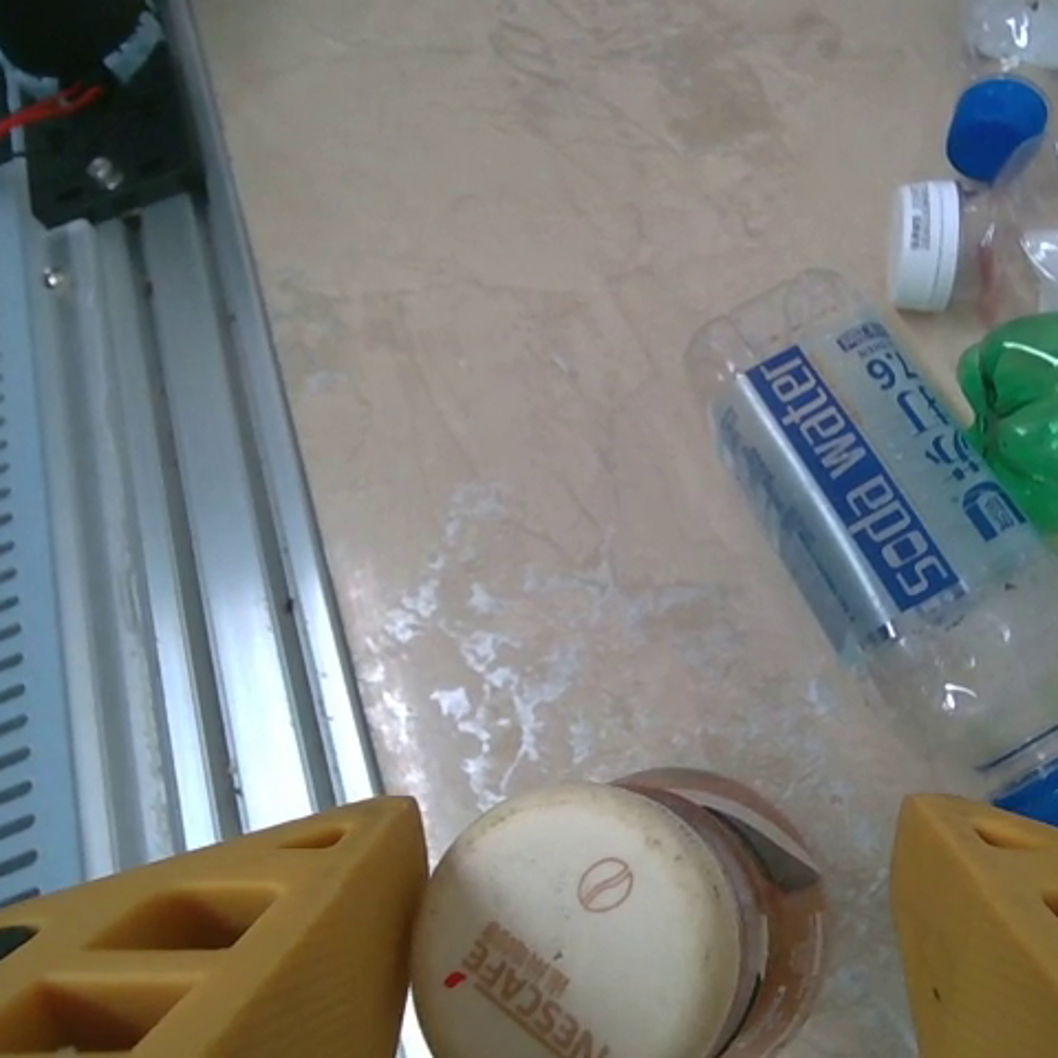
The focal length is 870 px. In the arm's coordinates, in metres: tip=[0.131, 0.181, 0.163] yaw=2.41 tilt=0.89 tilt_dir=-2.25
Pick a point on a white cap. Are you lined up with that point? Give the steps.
White cap: at (576, 929)
Where the gripper would land if lowered vertically: (660, 836)
Error right in the image: about -0.008 m
Error up in the image: about -0.010 m
Image right, in the arm's axes = (cos(yaw), sin(yaw)) = (cos(2.41), sin(2.41)) = (-0.744, 0.668)
Image up, in the arm's axes = (-sin(yaw), cos(yaw)) = (-0.668, -0.744)
Move = error right * image right + error up * image up = -0.008 * (-0.744, 0.668) + (-0.010) * (-0.668, -0.744) = (0.013, 0.002) m
New position = tip + move = (0.131, 0.181) + (0.013, 0.002) = (0.144, 0.183) m
Length of the move = sqrt(0.013^2 + 0.002^2) = 0.013 m
Lined up (within 0.02 m)? 0.013 < 0.02, so yes
